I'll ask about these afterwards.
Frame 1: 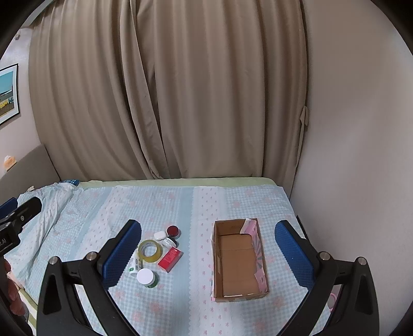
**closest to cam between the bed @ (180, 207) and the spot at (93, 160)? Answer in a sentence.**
Of the bed @ (180, 207) and the spot at (93, 160), the camera is closer to the bed @ (180, 207).

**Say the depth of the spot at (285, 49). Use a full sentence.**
The distance from the camera to the spot at (285, 49) comes out to 57.3 centimetres.

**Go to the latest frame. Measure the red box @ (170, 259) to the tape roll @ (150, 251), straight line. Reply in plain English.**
Straight-line distance, the red box @ (170, 259) to the tape roll @ (150, 251): 12.9 centimetres.

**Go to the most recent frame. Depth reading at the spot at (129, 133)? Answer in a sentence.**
The spot at (129, 133) appears at a camera distance of 88.3 centimetres.

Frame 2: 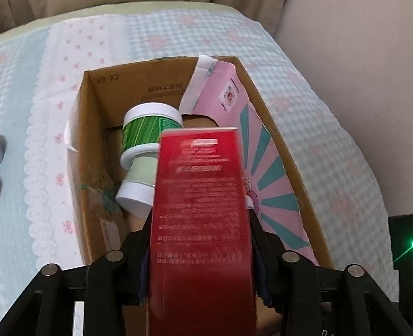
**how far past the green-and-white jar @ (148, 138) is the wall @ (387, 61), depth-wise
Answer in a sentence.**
The range offset of the wall @ (387, 61) beyond the green-and-white jar @ (148, 138) is 11.1 centimetres.

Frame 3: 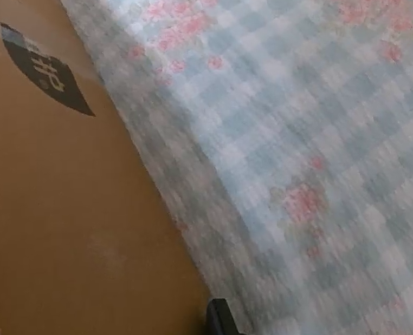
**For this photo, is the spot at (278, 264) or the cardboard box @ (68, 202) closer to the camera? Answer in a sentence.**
Between the spot at (278, 264) and the cardboard box @ (68, 202), the lens is nearest to the cardboard box @ (68, 202).

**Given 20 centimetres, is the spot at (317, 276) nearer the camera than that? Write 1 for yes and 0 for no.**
0

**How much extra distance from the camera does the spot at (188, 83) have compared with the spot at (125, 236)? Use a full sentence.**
The distance from the camera to the spot at (188, 83) minus the distance to the spot at (125, 236) comes out to 9.6 centimetres.

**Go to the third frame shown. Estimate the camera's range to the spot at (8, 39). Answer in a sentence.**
From the lens, the spot at (8, 39) is about 24.3 centimetres away.

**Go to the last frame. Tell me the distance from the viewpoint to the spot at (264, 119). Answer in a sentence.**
The spot at (264, 119) has a depth from the camera of 30.7 centimetres.

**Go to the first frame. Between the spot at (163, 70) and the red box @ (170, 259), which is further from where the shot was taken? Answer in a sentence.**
Of the pair the red box @ (170, 259) and the spot at (163, 70), the one farther out is the spot at (163, 70).

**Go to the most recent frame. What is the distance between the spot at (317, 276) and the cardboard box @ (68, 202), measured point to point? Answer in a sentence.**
A straight line from the spot at (317, 276) to the cardboard box @ (68, 202) would be 21.5 centimetres long.

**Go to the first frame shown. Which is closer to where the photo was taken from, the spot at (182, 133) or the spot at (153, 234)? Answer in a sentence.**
Depth-wise, of the spot at (182, 133) and the spot at (153, 234), the nearer is the spot at (153, 234).

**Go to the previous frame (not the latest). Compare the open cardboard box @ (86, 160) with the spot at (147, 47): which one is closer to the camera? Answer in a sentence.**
When the open cardboard box @ (86, 160) and the spot at (147, 47) are compared by distance to the camera, the closer is the open cardboard box @ (86, 160).

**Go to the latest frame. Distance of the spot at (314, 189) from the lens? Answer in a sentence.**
From the lens, the spot at (314, 189) is about 28.5 centimetres away.

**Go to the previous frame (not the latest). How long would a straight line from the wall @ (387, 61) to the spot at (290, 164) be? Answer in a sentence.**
The distance separating the wall @ (387, 61) and the spot at (290, 164) is roughly 40.8 centimetres.

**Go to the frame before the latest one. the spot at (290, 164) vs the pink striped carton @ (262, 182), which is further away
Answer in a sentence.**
Of the spot at (290, 164) and the pink striped carton @ (262, 182), the one farther from the camera is the pink striped carton @ (262, 182).

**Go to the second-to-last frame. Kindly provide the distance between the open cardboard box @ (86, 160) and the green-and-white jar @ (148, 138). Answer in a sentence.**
The segment joining the open cardboard box @ (86, 160) and the green-and-white jar @ (148, 138) has a length of 6.8 centimetres.

